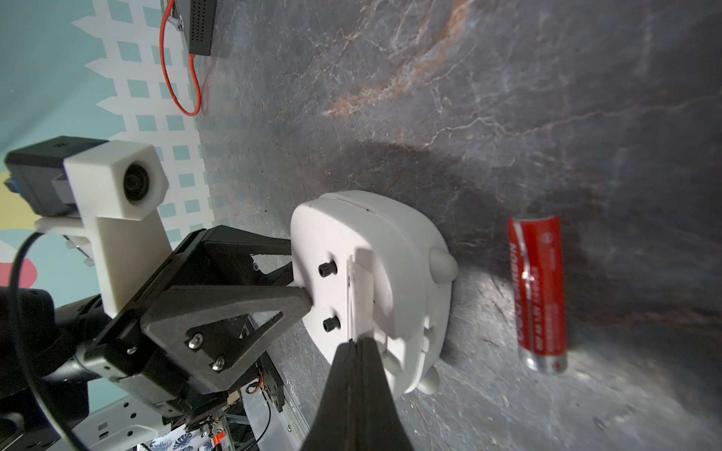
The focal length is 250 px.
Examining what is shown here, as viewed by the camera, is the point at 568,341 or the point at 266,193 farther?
the point at 266,193

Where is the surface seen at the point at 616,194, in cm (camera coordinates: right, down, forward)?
(7.2, -0.6, 7.0)

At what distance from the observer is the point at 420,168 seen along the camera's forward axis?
118 mm

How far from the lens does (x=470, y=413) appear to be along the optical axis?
124 mm

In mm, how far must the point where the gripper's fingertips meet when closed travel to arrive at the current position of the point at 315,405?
266

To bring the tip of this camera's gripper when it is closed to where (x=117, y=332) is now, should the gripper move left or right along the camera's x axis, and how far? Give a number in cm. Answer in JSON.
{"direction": "left", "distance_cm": 12.9}

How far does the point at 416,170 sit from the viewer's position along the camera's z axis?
12.0cm

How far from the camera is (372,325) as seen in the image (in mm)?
105

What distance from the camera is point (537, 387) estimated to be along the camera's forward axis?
97mm

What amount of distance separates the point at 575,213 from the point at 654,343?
38mm

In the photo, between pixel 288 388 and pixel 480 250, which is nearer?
pixel 480 250

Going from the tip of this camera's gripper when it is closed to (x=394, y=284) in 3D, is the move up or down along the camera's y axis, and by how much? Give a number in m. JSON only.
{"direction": "up", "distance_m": 0.027}

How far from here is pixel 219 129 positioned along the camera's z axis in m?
0.39

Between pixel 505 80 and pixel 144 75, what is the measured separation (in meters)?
0.67

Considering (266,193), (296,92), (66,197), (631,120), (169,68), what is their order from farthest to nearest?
(169,68), (266,193), (296,92), (66,197), (631,120)

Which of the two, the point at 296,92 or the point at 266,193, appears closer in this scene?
the point at 296,92

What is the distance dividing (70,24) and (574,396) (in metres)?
0.76

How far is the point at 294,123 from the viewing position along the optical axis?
7.96 inches

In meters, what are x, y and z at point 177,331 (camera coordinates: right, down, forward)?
(-0.095, 0.057, 0.135)

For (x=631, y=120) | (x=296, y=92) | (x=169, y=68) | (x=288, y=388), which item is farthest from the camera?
(x=169, y=68)

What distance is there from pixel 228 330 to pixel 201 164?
547 mm

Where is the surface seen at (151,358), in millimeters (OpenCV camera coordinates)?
(-114, 73, 141)

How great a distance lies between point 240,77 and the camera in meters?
0.28

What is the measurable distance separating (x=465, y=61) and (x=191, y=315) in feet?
0.55

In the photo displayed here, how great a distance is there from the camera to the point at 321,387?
0.899 ft

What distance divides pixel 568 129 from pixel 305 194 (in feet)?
0.57

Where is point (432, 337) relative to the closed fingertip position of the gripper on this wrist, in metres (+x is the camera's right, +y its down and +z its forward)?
(0.033, -0.002, 0.016)
